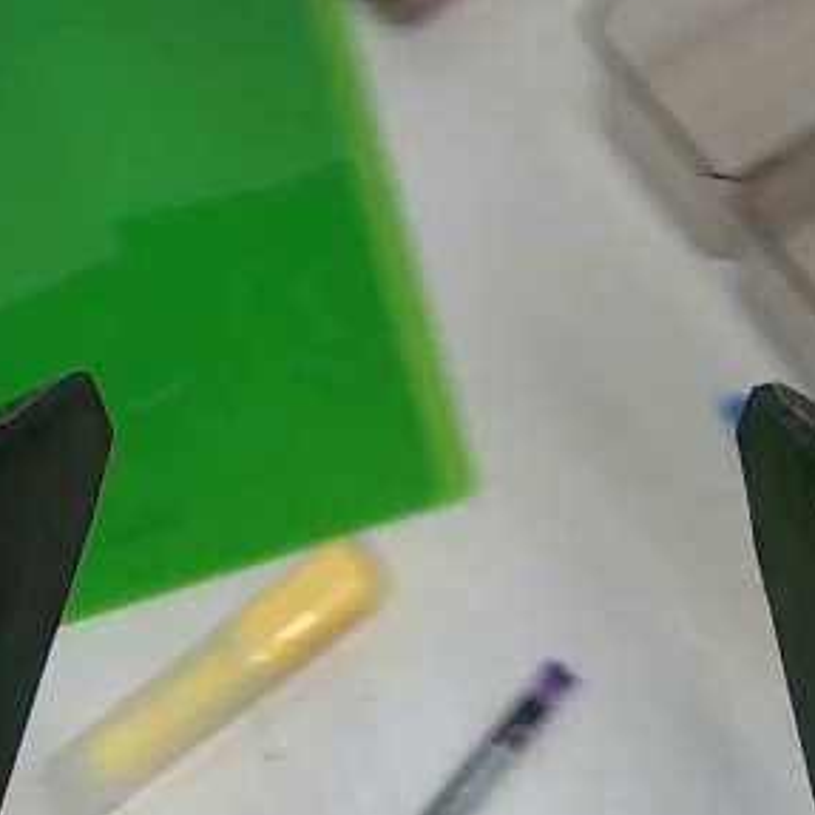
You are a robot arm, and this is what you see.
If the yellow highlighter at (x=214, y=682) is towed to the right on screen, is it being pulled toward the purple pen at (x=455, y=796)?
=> Yes
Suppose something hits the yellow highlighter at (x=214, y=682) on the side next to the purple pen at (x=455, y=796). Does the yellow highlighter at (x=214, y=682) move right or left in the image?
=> Left
